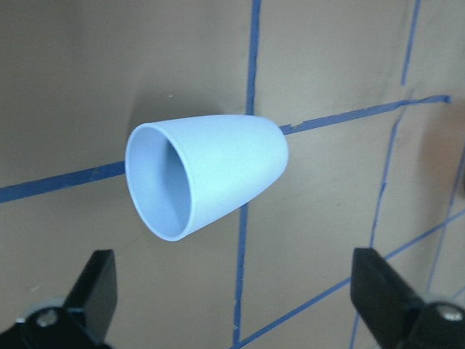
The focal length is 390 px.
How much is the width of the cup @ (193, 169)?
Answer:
2.7 in
